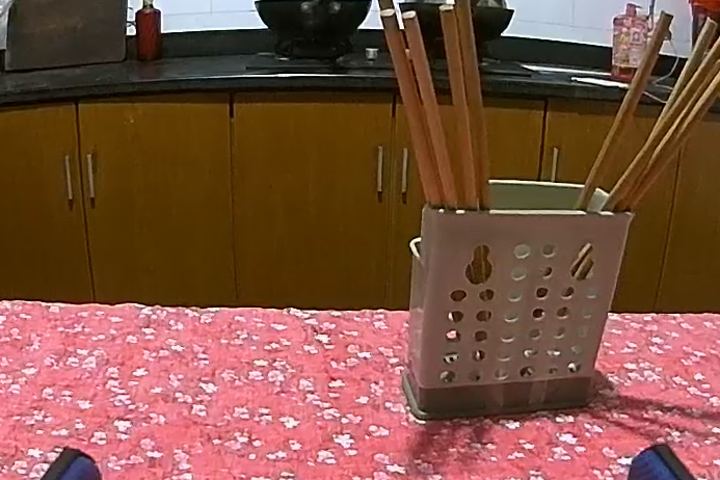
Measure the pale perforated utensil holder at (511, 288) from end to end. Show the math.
Actual size: about 15.2 cm
Opposite edges: (509, 413), (524, 180)
Size in pixels = sqrt((524 - 509)^2 + (413 - 180)^2) = 233 px
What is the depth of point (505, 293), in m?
0.371
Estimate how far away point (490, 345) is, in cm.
38.6
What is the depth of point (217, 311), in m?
0.527
